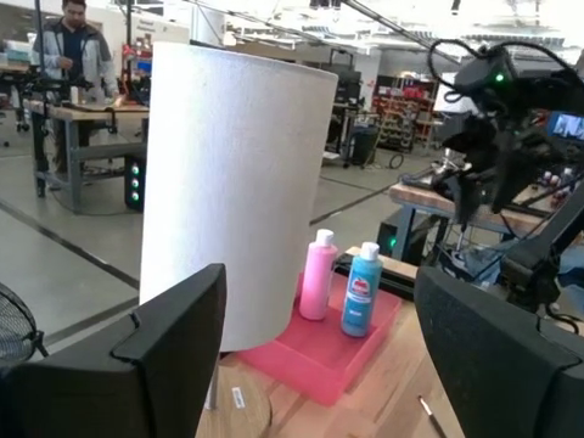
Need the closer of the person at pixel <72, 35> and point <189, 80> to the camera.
point <189, 80>

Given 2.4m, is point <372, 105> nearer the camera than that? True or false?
false

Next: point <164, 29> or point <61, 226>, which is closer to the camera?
point <61, 226>

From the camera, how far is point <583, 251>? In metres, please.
~2.00m

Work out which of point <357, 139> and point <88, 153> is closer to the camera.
point <88, 153>

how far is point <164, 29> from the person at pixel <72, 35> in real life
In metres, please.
~1.99m

